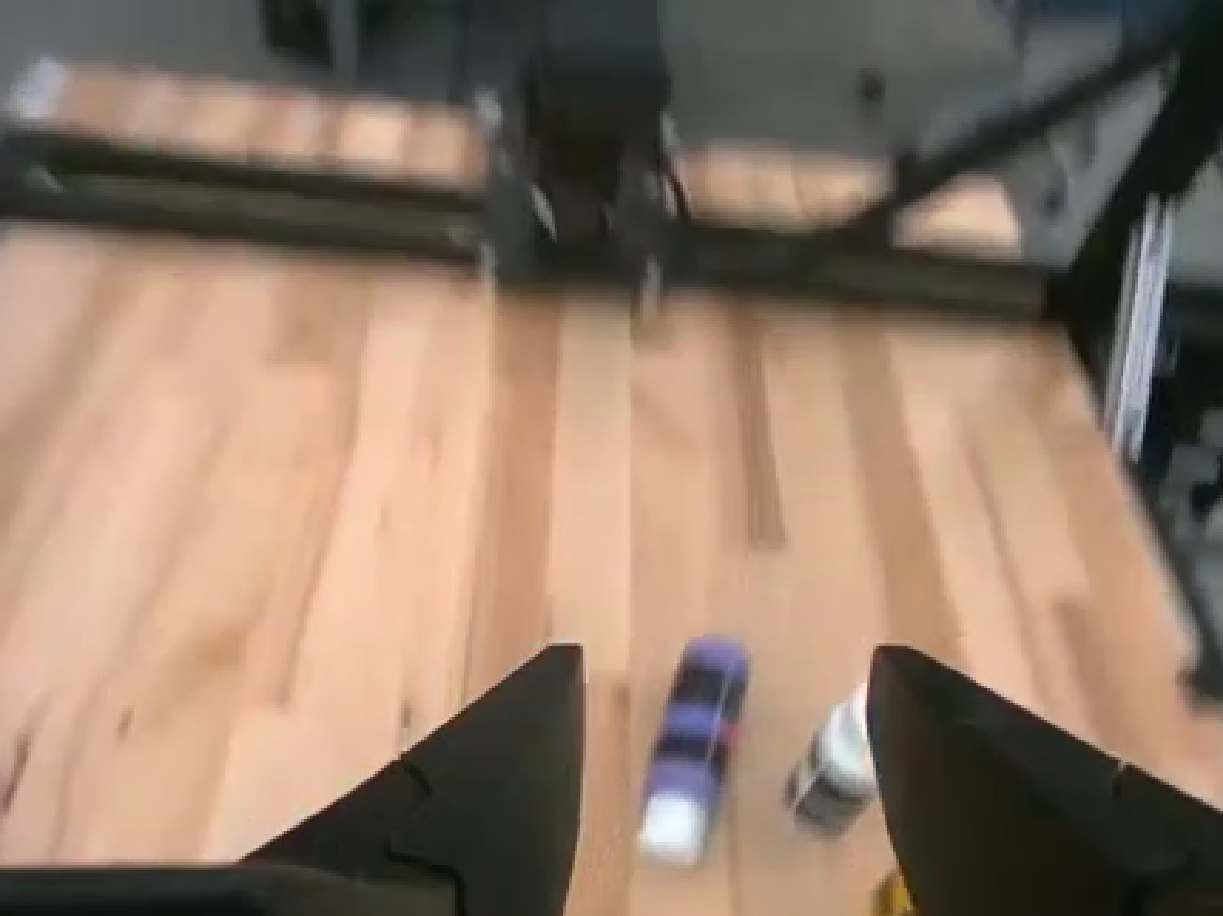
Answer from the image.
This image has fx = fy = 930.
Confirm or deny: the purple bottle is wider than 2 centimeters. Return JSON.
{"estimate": true}
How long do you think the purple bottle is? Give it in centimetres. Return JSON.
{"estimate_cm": 10.1}
